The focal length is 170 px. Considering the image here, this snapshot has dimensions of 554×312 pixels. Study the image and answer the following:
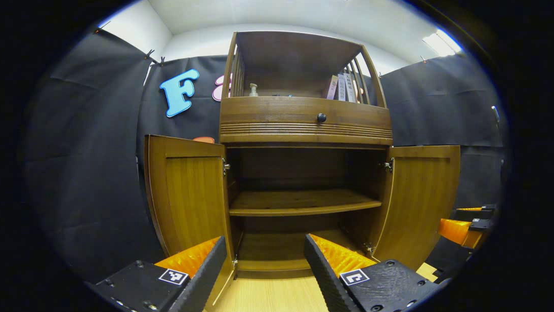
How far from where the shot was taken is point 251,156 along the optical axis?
74.8 cm

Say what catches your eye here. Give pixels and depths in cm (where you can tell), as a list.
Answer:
- inner shelf [303, 202]: 51.1 cm
- dark knob [322, 117]: 41.1 cm
- pale wood floor [267, 306]

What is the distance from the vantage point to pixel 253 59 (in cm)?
65.3

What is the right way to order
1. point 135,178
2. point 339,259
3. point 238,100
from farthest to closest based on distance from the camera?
point 135,178
point 238,100
point 339,259

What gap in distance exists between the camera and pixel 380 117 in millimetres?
441

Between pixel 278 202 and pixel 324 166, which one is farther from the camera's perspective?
pixel 324 166

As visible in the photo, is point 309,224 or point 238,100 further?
point 309,224

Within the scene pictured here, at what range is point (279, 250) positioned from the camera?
56.6cm

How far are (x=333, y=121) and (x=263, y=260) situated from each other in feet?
1.962

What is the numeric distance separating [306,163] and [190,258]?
0.713m

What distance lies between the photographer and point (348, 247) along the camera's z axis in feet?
1.823

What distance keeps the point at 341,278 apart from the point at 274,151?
0.706 m

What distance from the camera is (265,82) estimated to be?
0.751m

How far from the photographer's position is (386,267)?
2.28 inches

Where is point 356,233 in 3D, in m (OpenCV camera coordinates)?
(0.368, 0.390, 0.592)

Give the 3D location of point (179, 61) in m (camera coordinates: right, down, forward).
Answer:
(-0.617, -0.728, 0.743)

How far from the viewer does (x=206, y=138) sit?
795 mm

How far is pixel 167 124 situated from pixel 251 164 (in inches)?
21.57
